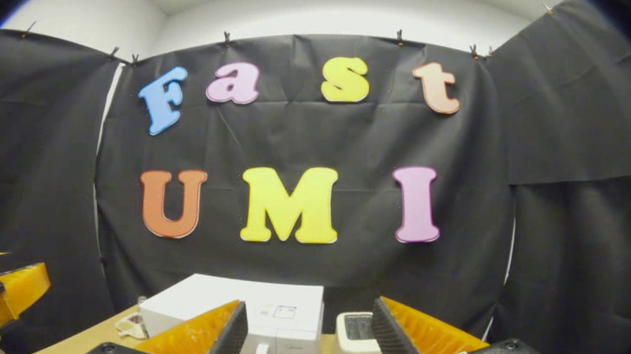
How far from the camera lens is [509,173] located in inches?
33.06

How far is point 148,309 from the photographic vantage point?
0.412m

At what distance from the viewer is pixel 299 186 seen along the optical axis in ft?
3.056

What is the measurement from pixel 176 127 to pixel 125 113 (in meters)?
0.376

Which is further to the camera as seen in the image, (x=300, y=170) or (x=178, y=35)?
(x=178, y=35)

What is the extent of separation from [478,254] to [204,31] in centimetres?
186.5

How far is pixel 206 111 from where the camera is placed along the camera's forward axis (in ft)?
3.248

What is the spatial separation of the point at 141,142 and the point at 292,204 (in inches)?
30.76

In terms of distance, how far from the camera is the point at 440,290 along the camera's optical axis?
0.807 m

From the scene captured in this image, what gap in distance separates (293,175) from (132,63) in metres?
1.227

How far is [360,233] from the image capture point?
878mm

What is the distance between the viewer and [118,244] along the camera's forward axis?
88.4 cm

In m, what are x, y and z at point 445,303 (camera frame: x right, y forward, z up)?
(0.532, 0.794, -0.551)

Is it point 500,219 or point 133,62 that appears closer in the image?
point 500,219

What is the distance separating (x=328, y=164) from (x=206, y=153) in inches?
19.32

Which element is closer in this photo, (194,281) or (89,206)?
(194,281)

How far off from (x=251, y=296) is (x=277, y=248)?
0.318 metres

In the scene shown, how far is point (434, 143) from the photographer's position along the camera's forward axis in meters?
0.918

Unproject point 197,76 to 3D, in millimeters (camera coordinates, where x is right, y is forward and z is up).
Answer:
(-540, 1024, 558)

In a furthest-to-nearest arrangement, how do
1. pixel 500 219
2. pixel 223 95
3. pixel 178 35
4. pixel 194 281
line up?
pixel 178 35
pixel 223 95
pixel 500 219
pixel 194 281

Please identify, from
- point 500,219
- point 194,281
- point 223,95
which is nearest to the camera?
point 194,281

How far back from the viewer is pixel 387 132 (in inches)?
37.12

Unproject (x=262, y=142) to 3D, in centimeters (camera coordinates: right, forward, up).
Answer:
(-20.1, 95.6, 15.5)
